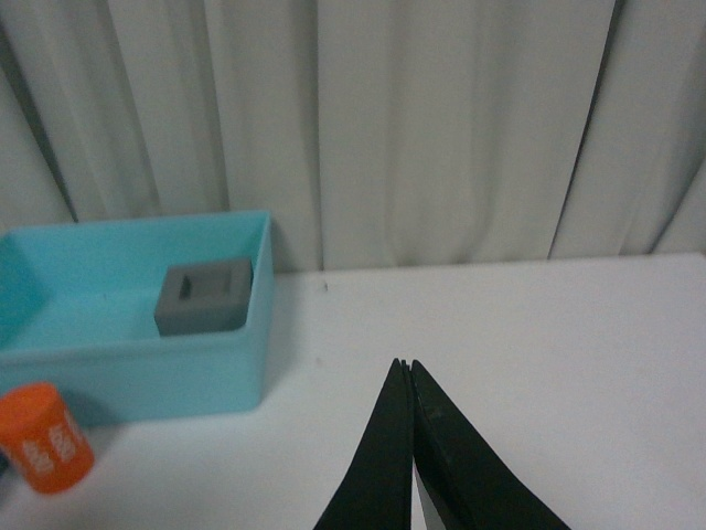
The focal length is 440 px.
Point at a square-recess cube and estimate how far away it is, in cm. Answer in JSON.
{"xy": [204, 297], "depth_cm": 42.7}
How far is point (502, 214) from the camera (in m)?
0.581
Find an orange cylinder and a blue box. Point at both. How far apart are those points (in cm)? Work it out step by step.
Orange cylinder: at (42, 442), depth: about 32.1 cm
Blue box: at (99, 309), depth: about 55.0 cm
Offset in the image plane: about 11.9 cm
Depth offset = 55.0 - 32.1 = 22.9 cm
Total distance = sqrt(offset in the image plane^2 + depth offset^2) = sqrt(11.9^2 + 22.9^2) = 25.8 cm
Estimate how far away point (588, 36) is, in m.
0.446
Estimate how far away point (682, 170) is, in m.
0.565
